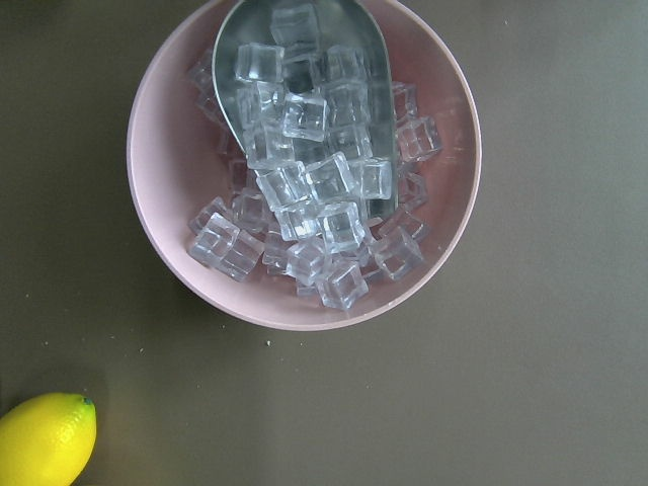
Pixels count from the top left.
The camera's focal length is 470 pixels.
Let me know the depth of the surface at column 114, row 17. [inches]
14.1 in
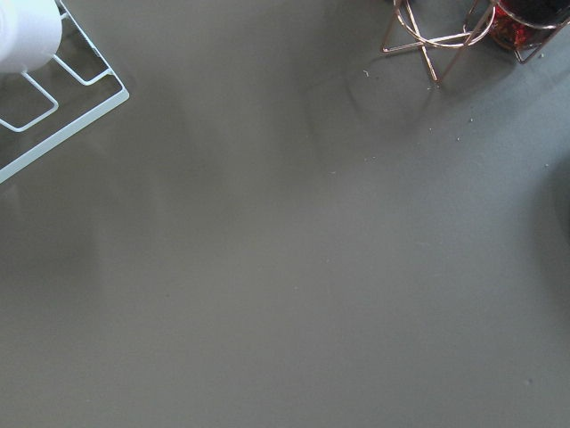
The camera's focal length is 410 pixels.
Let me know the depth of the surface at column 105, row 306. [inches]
13.5 in
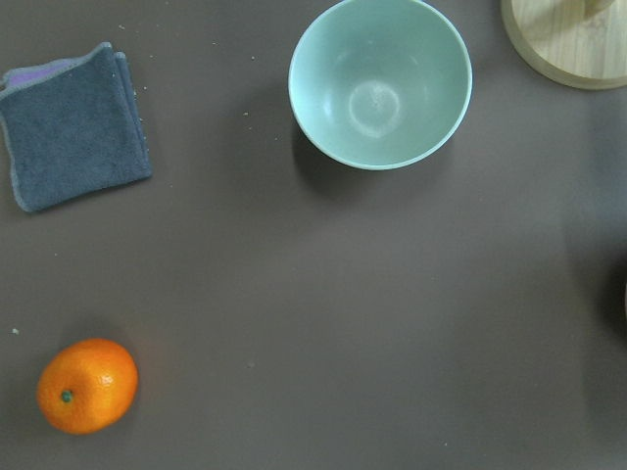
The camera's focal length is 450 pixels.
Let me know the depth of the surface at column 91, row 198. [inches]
16.2 in
